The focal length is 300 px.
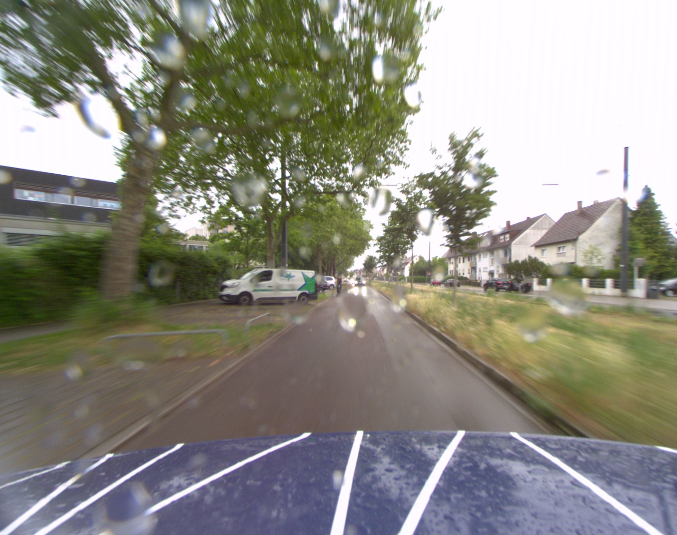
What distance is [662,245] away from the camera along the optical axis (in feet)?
94.3

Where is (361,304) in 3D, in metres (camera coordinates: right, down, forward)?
(1.51, 2.30, 18.66)

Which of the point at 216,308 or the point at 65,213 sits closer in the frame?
the point at 216,308

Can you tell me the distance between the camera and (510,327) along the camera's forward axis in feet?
23.3

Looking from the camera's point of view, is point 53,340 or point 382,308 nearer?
point 53,340

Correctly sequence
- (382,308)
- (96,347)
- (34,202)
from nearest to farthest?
(96,347)
(382,308)
(34,202)

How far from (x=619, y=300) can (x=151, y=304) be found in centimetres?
2969

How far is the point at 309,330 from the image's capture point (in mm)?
9687

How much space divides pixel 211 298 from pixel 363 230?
91.0 ft

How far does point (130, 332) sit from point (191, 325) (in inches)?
126

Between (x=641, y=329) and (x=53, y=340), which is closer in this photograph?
(x=53, y=340)

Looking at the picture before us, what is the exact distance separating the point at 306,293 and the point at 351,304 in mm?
3047

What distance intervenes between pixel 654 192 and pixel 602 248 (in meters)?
7.32

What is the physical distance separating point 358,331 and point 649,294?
27.0m

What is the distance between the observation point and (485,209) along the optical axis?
26.3 ft

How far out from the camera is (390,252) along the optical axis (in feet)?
79.8

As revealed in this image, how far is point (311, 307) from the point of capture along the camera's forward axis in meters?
16.4

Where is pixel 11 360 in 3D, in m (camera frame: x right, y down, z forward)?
(-5.54, 1.60, 5.49)

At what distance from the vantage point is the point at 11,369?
5.17m

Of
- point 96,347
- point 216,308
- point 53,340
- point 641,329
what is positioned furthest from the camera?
point 216,308

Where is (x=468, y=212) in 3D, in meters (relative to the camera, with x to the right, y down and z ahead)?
(3.59, -1.51, 8.05)

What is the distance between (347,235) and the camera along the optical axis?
158ft

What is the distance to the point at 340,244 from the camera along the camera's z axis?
41289mm
